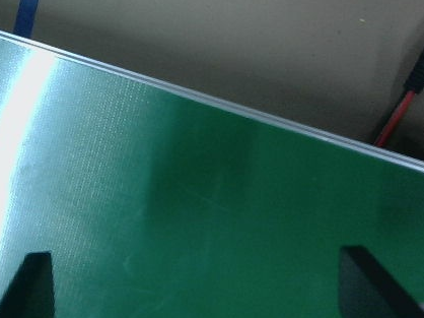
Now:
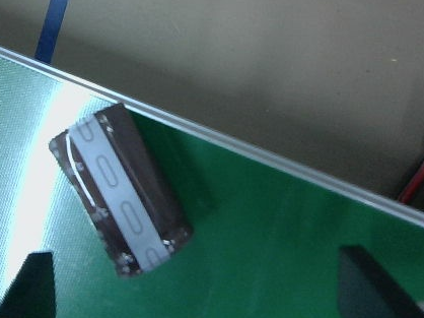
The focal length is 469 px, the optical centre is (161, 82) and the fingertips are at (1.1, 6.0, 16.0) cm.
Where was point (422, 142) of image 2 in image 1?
[391, 94]
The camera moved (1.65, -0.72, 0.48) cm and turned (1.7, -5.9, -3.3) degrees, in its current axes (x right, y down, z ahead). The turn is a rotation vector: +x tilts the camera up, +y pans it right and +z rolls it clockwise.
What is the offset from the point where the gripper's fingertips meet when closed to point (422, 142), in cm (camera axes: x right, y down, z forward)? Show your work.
Match in image 1: (391, 94)
Lens distortion: small
Without the rotation = (391, 94) rotated by (-1.7, 5.9, 3.3) degrees = (453, 125)
Parallax in x = 453 − 422 = 31 px
Pixels from centre = 453 − 161 = 292 px
Depth = (focal length × move right − pixels from centre × move ahead) / parallax = (469 × 1.65 − 292 × 0.48) / 31 = (773.85 − 140.16) / 31 = 633.69 / 31 = 20.4 cm
Right of the camera = (x − centre x) × depth / focal length = (422 − 161) × 20.4 / 469 = 11.4 cm
Down from the camera = (y − centre y) × depth / focal length = (142 − 82) × 20.4 / 469 = 2.6 cm
From the fingertips = (right, down, depth) − fingertips = (11.4, 2.6, 20.4) − (1.1, 6.0, 16.0) = (10.3, -3.4, 4.4) cm
Between the fingers? no
